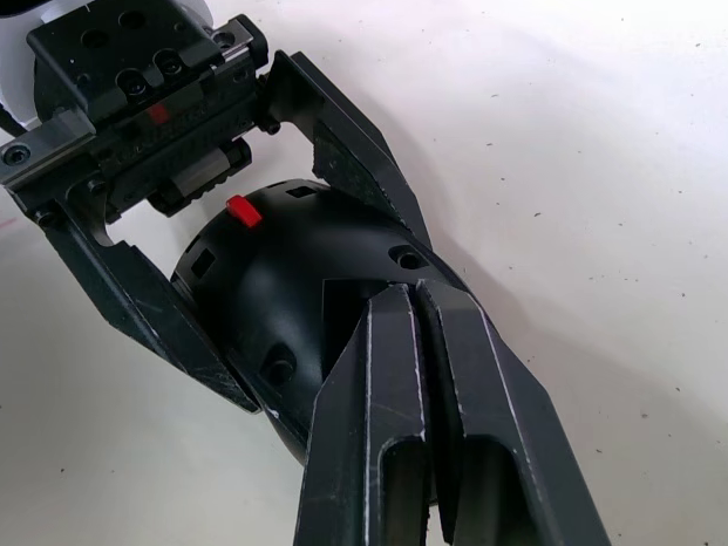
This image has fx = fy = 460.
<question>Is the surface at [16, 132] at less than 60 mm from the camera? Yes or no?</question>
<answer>No</answer>
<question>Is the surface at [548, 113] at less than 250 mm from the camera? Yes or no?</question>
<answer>Yes</answer>
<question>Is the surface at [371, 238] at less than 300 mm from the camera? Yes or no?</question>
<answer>Yes</answer>
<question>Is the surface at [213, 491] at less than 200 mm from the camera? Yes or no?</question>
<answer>Yes</answer>
